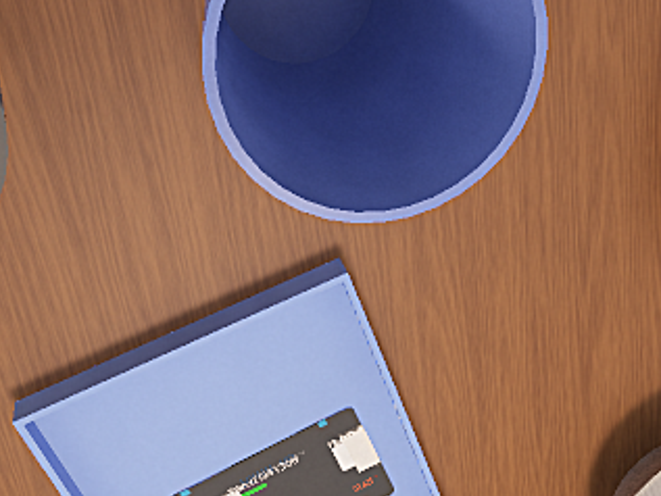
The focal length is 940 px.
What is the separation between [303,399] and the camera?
0.39 m

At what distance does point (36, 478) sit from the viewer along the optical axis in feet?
1.26

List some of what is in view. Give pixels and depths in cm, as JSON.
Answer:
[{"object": "card", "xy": [284, 494], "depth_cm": 41.0}, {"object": "cup", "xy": [372, 42], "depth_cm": 31.9}, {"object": "tray", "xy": [213, 424], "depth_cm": 38.8}]

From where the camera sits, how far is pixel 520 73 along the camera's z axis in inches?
9.46

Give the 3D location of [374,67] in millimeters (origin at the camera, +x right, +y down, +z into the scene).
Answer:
(15, -60, 309)

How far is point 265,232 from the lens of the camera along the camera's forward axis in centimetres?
36.1

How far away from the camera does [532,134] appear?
0.37 m

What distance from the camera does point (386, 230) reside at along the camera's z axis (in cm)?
37.2

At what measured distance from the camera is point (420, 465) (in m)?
0.41

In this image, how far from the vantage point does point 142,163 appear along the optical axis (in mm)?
339

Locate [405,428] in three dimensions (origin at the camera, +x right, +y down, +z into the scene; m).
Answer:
(0.032, 0.076, 0.398)
